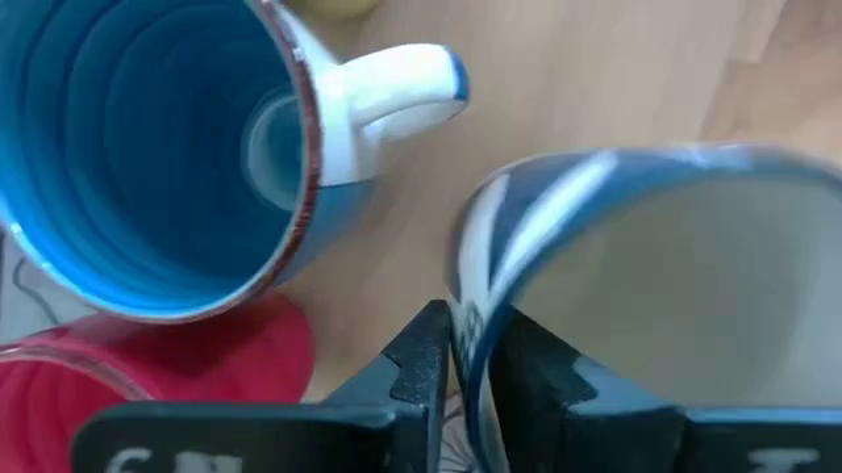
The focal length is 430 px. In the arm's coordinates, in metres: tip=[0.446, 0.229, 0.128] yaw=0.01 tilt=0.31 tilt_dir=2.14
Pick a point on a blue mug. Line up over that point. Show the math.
Blue mug: at (157, 145)
Where the gripper would land: (479, 267)
Error right in the picture ≈ -0.102 m
Error up in the picture ≈ 0.048 m
Picture right, in the arm's axes = (cos(yaw), sin(yaw)) = (cos(0.01), sin(0.01)) = (1.000, 0.010)
Picture up, in the arm's axes = (-sin(yaw), cos(yaw)) = (-0.010, 1.000)
Move = error right × picture right + error up × picture up = -0.102 × (1.000, 0.010) + 0.048 × (-0.010, 1.000) = (-0.102, 0.047) m
Target = tip + move = (0.446, 0.229) + (-0.102, 0.047) = (0.344, 0.276) m
Length of the move = √((-0.102)² + 0.047²) = 0.112 m
Lined up already (within 0.02 m)? 0.112 ≥ 0.02, so no
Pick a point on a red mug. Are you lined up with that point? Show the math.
Red mug: at (157, 381)
Where the gripper would land: (479, 267)
Error right in the picture ≈ -0.080 m
Error up in the picture ≈ -0.018 m
Picture right, in the arm's axes = (cos(yaw), sin(yaw)) = (cos(0.01), sin(0.01)) = (1.000, 0.010)
Picture up, in the arm's axes = (-sin(yaw), cos(yaw)) = (-0.010, 1.000)
Move = error right × picture right + error up × picture up = -0.080 × (1.000, 0.010) + (-0.018) × (-0.010, 1.000) = (-0.080, -0.019) m
Target = tip + move = (0.446, 0.229) + (-0.080, -0.019) = (0.366, 0.210) m
Length of the move = √((-0.080)² + (-0.019)²) = 0.082 m
Lined up (within 0.02 m)? 0.082 ≥ 0.02, so no
